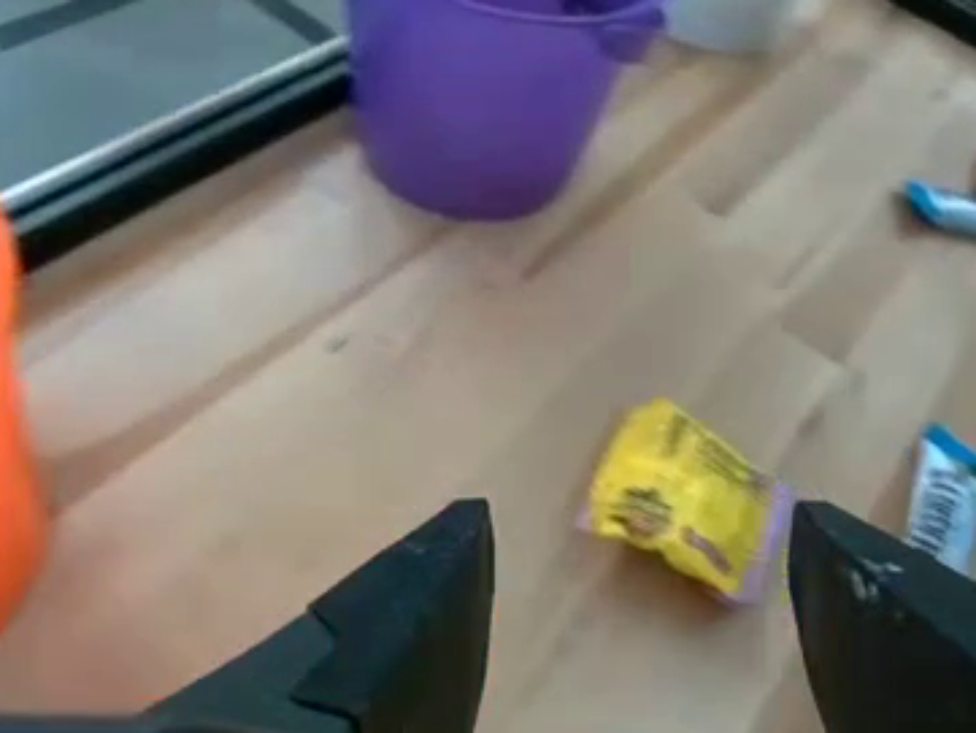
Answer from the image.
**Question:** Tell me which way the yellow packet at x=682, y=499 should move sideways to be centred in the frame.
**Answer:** Left

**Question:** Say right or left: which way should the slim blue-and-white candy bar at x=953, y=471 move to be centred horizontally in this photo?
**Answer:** Left

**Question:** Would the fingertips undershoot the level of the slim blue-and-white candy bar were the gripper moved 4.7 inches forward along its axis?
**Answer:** Yes

